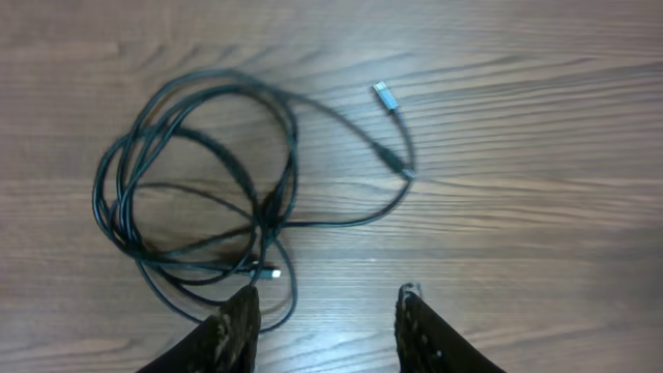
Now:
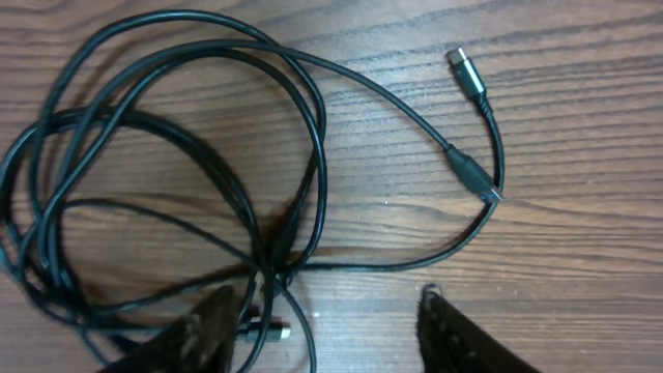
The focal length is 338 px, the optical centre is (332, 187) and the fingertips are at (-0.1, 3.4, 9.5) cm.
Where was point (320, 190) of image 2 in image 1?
[294, 175]
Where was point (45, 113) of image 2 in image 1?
[132, 131]
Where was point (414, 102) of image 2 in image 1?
[352, 117]
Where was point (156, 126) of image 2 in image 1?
[193, 136]
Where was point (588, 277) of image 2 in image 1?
[484, 231]
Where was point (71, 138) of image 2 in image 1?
[143, 145]
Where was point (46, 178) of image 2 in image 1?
[126, 171]
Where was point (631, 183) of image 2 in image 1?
[503, 166]
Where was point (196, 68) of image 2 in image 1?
[218, 101]
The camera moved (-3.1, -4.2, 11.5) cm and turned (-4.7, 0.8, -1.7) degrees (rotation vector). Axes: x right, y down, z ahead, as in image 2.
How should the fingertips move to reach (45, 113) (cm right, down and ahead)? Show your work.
Match in image 1: (132, 131)
Lens distortion: small
Without the rotation = (132, 131) rotated by (4.7, -0.8, 1.7) degrees = (124, 95)
Disparity in x = 124 - 45 = 79 px
Pixels from centre = 124 - 332 = -208 px
Depth = (focal length * move right - pixels from centre * move ahead) / disparity = (338 * (-3.1) - (-208) * 11.5) / 79 = (-1047.8 - (-2392)) / 79 = 1344.2 / 79 = 17.0 cm
Right of the camera ~ -14.7 cm
Down from the camera ~ -3.8 cm
Offset = (right, down, depth) - fingertips = (-14.7, -3.8, 17.0) - (-0.1, 3.4, 9.5) = (-14.6, -7.2, 7.5) cm
Between the fingers? no
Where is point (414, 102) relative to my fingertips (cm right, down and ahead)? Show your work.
Match in image 1: (352, 117)
Lens distortion: small
Without the rotation = (352, 117) rotated by (4.7, -0.8, 1.7) degrees = (350, 88)
Disparity in x = 350 - 414 = -64 px
Pixels from centre = 350 - 332 = 18 px
Depth = (focal length * move right - pixels from centre * move ahead) / disparity = (338 * (-3.1) - 18 * 11.5) / (-64) = (-1047.8 - 207) / (-64) = -1254.8 / (-64) = 19.6 cm
Right of the camera = (x - centre x) * depth / focal length = (414 - 332) * 19.6 / 338 = 4.8 cm
Down from the camera = (y - centre y) * depth / focal length = (102 - 187) * 19.6 / 338 = -4.9 cm
Offset = (right, down, depth) - fingertips = (4.8, -4.9, 19.6) - (-0.1, 3.4, 9.5) = (4.9, -8.3, 10.1) cm
Between the fingers? no
